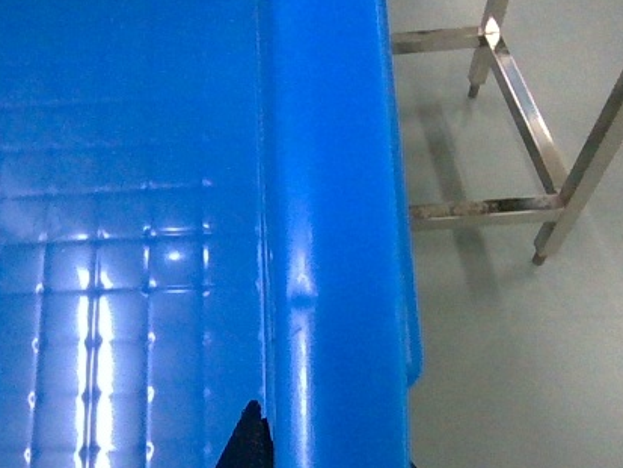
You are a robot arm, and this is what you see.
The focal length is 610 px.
Pixel [64, 251]: more than 60 centimetres from the lens or not? Answer: No.
Pixel [380, 203]: more than 6 centimetres from the lens or not? Answer: Yes.
Pixel [316, 431]: more than 10 centimetres from the lens or not? Answer: No.
Pixel [52, 147]: more than 17 centimetres from the lens or not? Answer: Yes.
Pixel [306, 322]: more than 3 centimetres from the lens or not? Answer: Yes.
Pixel [548, 168]: more than 50 centimetres from the lens or not? Answer: Yes.
